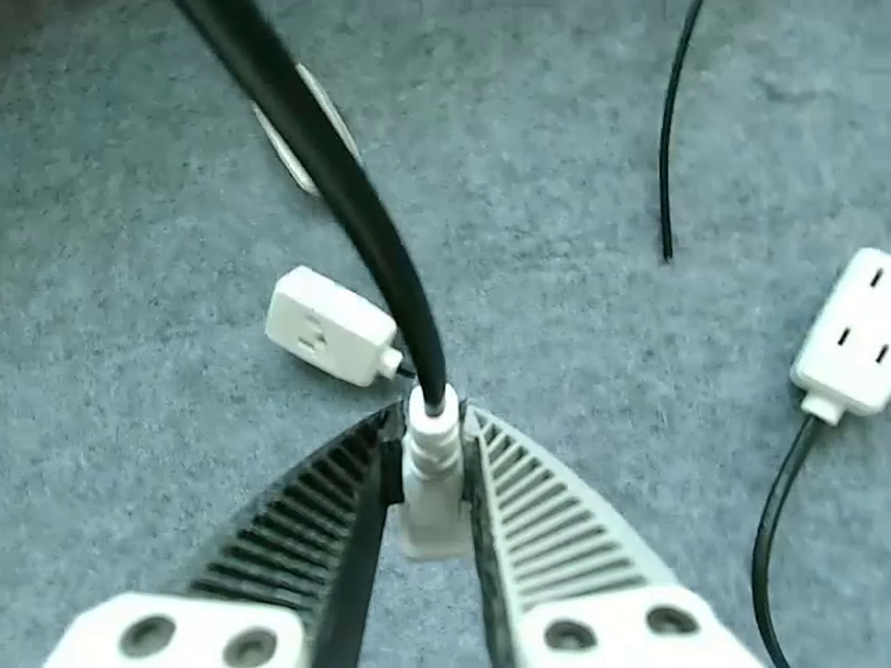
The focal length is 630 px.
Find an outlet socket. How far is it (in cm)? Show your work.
Pixel: (327, 327)
Edge pixels: (272, 295), (390, 360)
Size in the image = √((390 - 272)² + (360 - 295)²) = 135 px
Real size ≈ 5.4 cm
Depth = focal length × real size / size in the image = 630 × 5.4 / 135 = 25.2 cm
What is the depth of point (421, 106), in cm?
27.5
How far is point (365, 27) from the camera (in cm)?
28.7
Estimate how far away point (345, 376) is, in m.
0.260
